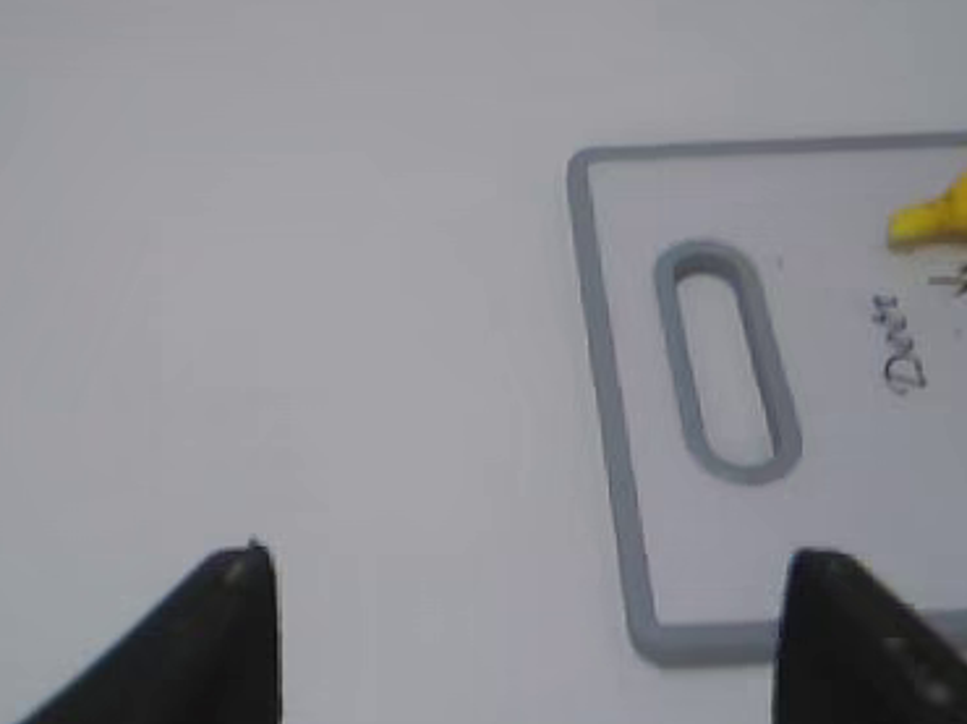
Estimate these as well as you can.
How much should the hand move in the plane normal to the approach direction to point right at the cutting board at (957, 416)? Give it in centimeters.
15.3 right, then 11.8 down

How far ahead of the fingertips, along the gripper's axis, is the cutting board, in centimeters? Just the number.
30.3

